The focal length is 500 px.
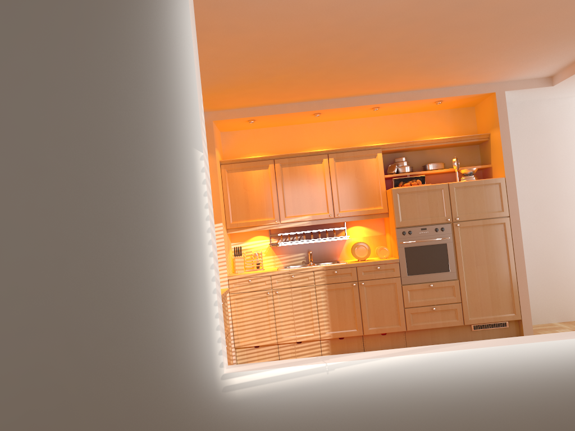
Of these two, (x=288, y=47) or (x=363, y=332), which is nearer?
(x=288, y=47)

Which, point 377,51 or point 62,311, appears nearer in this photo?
point 62,311

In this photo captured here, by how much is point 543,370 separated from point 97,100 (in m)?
1.75

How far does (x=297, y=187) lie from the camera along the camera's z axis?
18.1 feet

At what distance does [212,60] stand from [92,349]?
266cm

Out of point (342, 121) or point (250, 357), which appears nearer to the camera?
point (250, 357)

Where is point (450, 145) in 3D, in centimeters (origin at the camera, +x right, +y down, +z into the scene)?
(184, -80, 563)

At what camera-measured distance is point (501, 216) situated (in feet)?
17.1

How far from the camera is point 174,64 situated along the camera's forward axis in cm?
169

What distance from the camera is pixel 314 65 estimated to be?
13.5ft

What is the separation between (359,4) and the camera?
121 inches

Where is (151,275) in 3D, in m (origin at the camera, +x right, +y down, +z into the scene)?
(-0.46, 0.20, 1.67)

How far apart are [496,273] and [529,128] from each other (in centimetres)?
187

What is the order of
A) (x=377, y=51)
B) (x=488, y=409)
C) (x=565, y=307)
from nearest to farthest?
(x=488, y=409) → (x=377, y=51) → (x=565, y=307)

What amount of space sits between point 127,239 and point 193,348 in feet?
1.40

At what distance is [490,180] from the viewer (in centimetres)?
522

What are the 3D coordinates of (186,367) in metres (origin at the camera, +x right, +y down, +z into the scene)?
(-0.34, 0.51, 1.66)

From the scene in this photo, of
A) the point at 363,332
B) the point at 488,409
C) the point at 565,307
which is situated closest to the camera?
the point at 488,409

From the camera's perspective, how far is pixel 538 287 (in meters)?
5.77

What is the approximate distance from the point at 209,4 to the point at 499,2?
188cm

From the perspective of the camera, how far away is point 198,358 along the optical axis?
1658mm

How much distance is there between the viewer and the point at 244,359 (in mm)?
5262

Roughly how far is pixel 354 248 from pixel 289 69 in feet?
7.11
